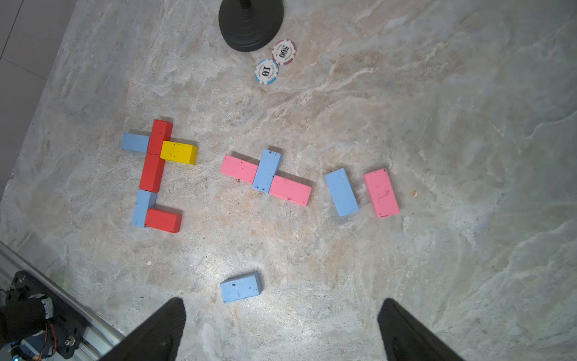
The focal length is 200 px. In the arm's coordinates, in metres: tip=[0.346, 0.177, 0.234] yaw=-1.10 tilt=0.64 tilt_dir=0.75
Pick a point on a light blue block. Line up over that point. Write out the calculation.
Light blue block: pixel (269, 162)
Going straight down, the gripper lands at: (310, 248)
Offset right in the picture ≈ -0.062 m
Offset up in the picture ≈ 0.123 m
Picture right, in the arm's axes = (cos(yaw), sin(yaw)) = (cos(-1.10), sin(-1.10)) = (0.454, -0.891)
Picture up, in the arm's axes = (-sin(yaw), cos(yaw)) = (0.891, 0.454)
Move = offset right · picture right + offset up · picture up = -0.062 · (0.454, -0.891) + 0.123 · (0.891, 0.454) = (0.081, 0.111) m
Target = tip + move = (0.346, 0.177) + (0.081, 0.111) = (0.427, 0.288) m
Distance to move = √(0.081² + 0.111²) = 0.137 m
Lined up before moving (within 0.02 m)? 0.137 ≥ 0.02, so no
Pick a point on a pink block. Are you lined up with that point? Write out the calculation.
Pink block: pixel (385, 207)
Going straight down, the gripper lands at: (310, 248)
Offset right in the picture ≈ 0.104 m
Offset up in the picture ≈ 0.056 m
Picture right, in the arm's axes = (cos(yaw), sin(yaw)) = (cos(-1.10), sin(-1.10)) = (0.454, -0.891)
Picture up, in the arm's axes = (-sin(yaw), cos(yaw)) = (0.891, 0.454)
Move = offset right · picture right + offset up · picture up = 0.104 · (0.454, -0.891) + 0.056 · (0.891, 0.454) = (0.097, -0.067) m
Target = tip + move = (0.346, 0.177) + (0.097, -0.067) = (0.443, 0.110) m
Distance to move = √(0.097² + (-0.067)²) = 0.118 m
Lined up (within 0.02 m)? 0.118 ≥ 0.02, so no
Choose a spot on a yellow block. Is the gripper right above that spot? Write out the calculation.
Yellow block: pixel (177, 152)
Going straight down, the gripper lands at: (310, 248)
Offset right in the picture ≈ -0.231 m
Offset up in the picture ≈ 0.150 m
Picture right, in the arm's axes = (cos(yaw), sin(yaw)) = (cos(-1.10), sin(-1.10)) = (0.454, -0.891)
Picture up, in the arm's axes = (-sin(yaw), cos(yaw)) = (0.891, 0.454)
Move = offset right · picture right + offset up · picture up = -0.231 · (0.454, -0.891) + 0.150 · (0.891, 0.454) = (0.029, 0.274) m
Target = tip + move = (0.346, 0.177) + (0.029, 0.274) = (0.375, 0.451) m
Distance to move = √(0.029² + 0.274²) = 0.276 m
Lined up (within 0.02 m)? 0.276 ≥ 0.02, so no
